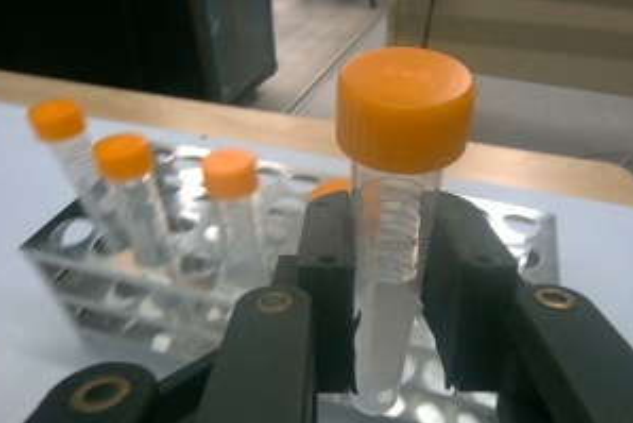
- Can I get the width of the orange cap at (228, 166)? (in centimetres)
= 1.9
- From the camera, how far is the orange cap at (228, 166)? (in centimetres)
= 16.7
